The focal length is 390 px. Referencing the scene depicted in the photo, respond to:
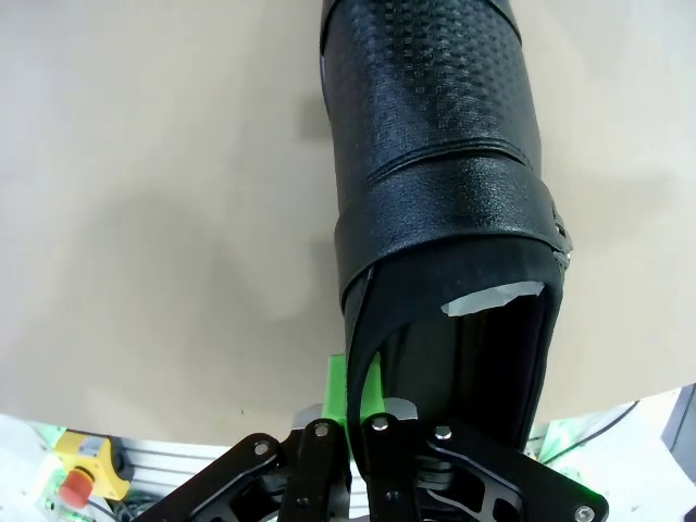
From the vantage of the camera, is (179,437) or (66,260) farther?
(179,437)

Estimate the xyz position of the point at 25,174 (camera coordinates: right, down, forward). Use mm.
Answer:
(-182, -52, 162)

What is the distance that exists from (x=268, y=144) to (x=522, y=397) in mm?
148

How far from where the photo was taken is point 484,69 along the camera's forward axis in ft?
0.338

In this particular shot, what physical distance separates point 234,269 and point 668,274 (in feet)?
0.888

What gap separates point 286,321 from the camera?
0.198m

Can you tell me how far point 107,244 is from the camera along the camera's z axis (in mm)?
179

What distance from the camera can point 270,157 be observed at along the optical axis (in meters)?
0.171

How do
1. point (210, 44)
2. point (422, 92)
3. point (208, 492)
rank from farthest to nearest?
1. point (210, 44)
2. point (422, 92)
3. point (208, 492)

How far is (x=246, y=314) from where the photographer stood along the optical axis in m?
0.195

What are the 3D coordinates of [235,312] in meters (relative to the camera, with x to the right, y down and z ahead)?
(-0.058, 0.023, 0.195)

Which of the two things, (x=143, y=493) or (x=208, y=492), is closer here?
(x=208, y=492)

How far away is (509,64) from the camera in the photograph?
0.356 ft

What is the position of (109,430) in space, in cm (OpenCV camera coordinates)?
(-16.6, 11.1, 22.0)

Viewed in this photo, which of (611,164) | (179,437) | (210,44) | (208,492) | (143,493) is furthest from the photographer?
(143,493)

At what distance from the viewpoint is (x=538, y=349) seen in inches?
4.62

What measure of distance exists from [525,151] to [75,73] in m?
0.207

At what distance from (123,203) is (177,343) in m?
0.080

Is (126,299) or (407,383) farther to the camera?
(126,299)

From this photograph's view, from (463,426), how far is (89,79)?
8.58 inches

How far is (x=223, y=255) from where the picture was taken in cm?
18.4

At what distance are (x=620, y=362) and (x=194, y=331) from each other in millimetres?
274

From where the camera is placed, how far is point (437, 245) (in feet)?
0.307
